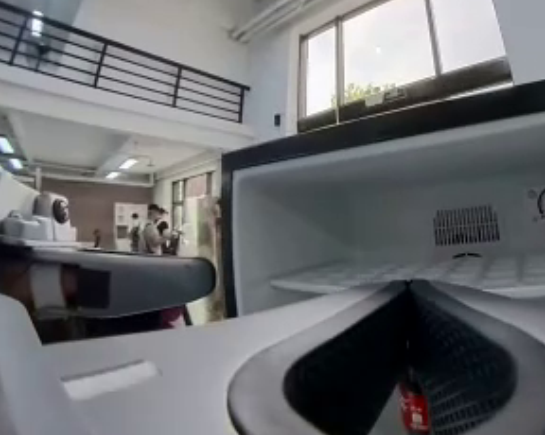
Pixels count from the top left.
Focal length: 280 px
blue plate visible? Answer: No.
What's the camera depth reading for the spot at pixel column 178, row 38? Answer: 438 centimeters.
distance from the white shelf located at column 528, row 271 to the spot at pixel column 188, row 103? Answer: 516 centimeters.
